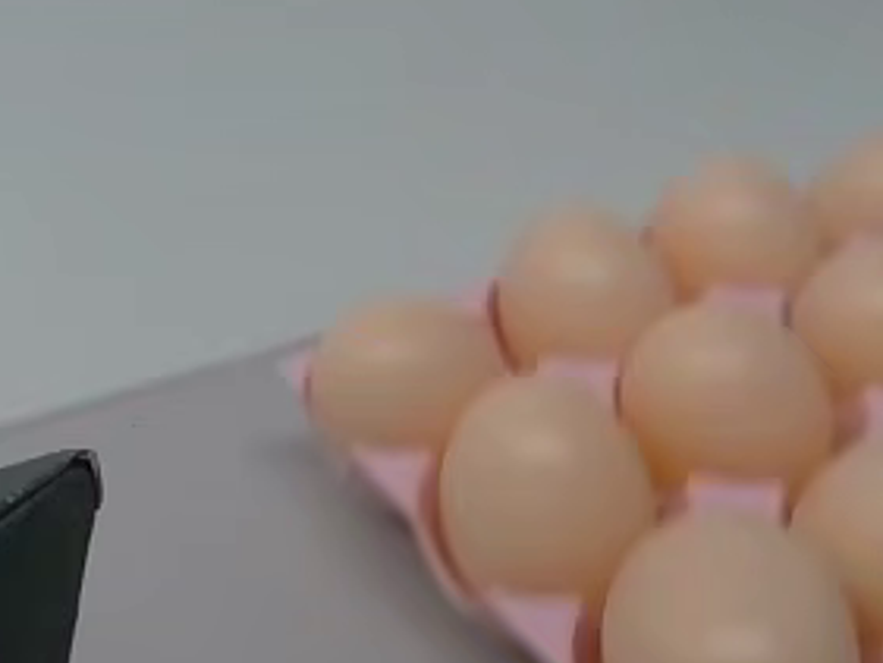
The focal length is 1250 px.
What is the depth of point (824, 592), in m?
0.200
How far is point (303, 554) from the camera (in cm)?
25.1
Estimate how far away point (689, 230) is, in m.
0.286
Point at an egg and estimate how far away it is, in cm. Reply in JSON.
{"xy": [733, 655], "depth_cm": 19.1}
